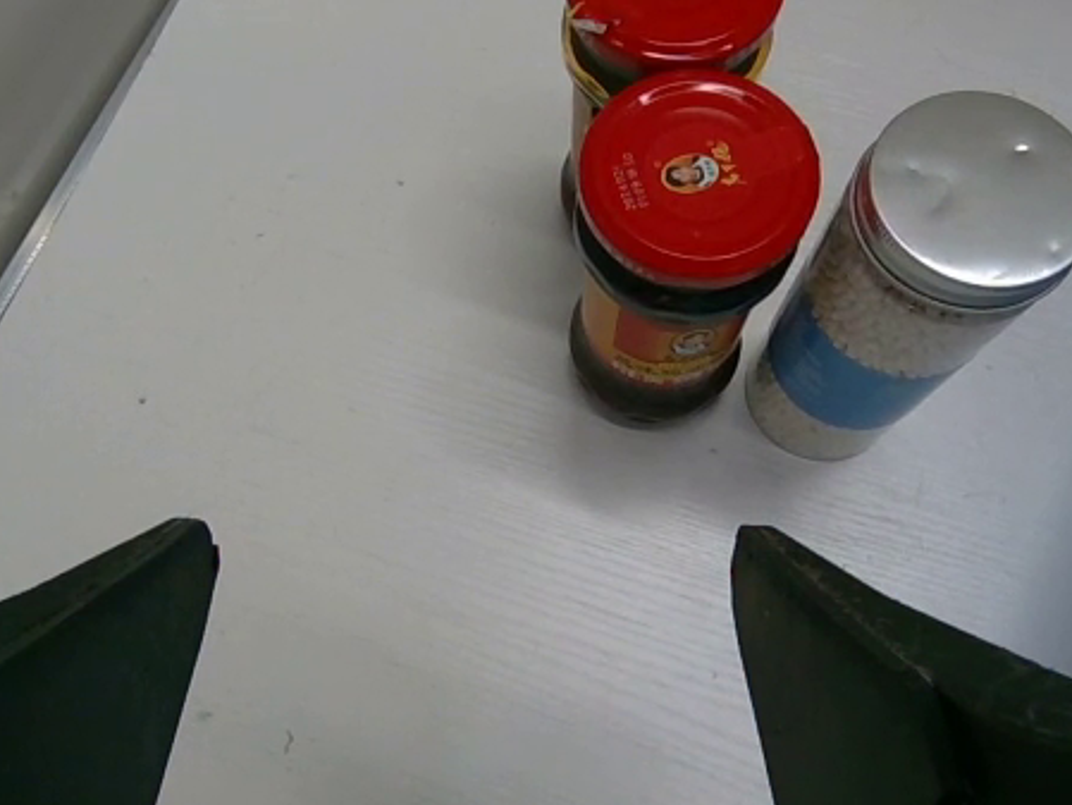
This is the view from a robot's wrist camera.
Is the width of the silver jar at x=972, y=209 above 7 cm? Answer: no
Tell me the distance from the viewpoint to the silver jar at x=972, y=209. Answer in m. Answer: 0.229
